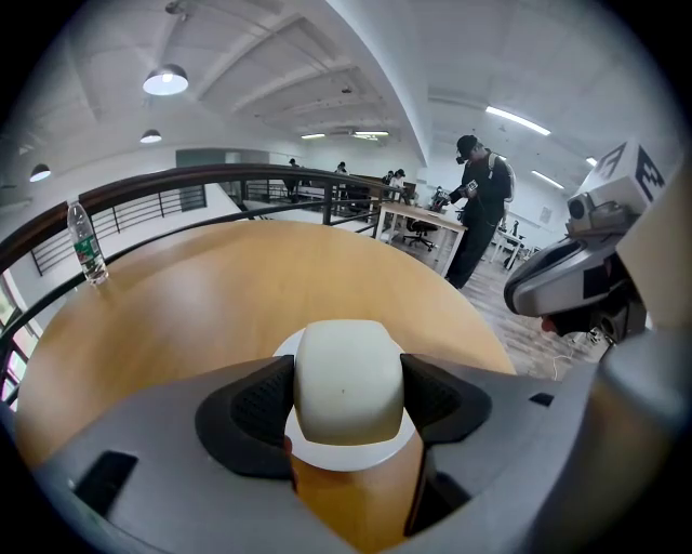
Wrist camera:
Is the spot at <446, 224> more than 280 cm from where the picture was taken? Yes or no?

No.

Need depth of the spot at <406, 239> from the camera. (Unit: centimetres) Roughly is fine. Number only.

340

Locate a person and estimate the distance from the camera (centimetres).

<481, 206>, 125 cm

